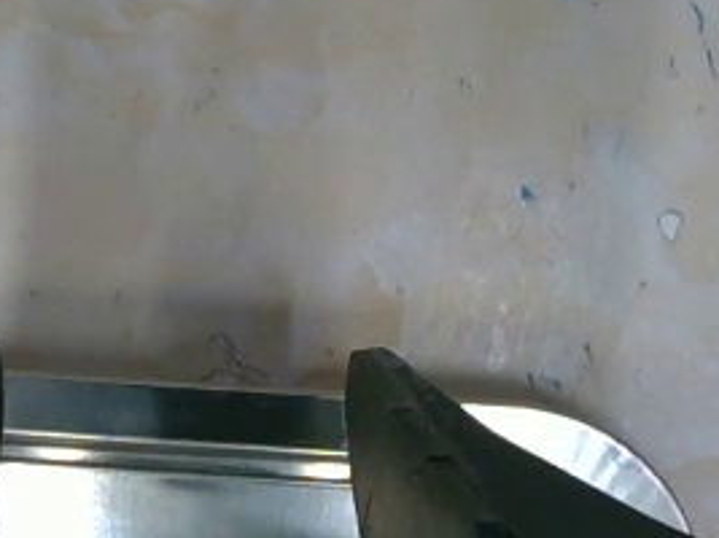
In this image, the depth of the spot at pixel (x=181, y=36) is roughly 17.8 centimetres.
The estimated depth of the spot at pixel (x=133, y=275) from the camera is 18.3 centimetres.
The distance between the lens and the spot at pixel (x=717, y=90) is 19.3 centimetres.
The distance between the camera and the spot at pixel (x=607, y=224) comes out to 19.3 centimetres.
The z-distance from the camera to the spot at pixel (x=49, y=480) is 18.4 centimetres.
